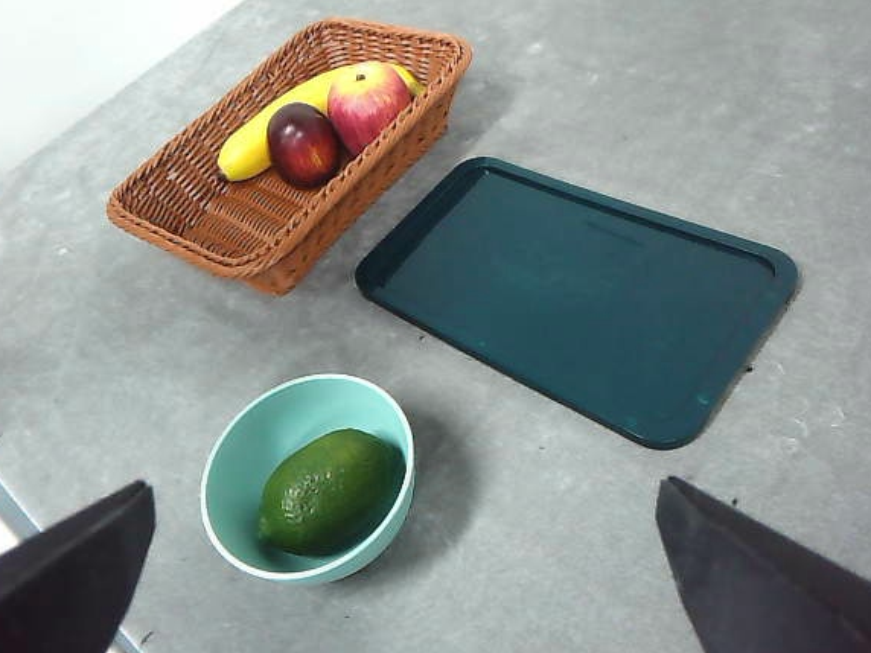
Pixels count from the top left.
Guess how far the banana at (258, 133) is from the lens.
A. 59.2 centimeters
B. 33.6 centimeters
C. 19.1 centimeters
A.
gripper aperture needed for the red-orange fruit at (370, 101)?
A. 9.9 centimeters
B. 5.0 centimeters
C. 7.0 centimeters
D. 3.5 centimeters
C.
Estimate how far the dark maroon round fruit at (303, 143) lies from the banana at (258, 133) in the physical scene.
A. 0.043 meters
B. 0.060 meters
B.
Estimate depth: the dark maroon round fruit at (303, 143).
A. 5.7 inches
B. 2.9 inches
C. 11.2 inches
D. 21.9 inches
D.
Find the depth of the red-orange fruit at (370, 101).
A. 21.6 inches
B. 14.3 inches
A.
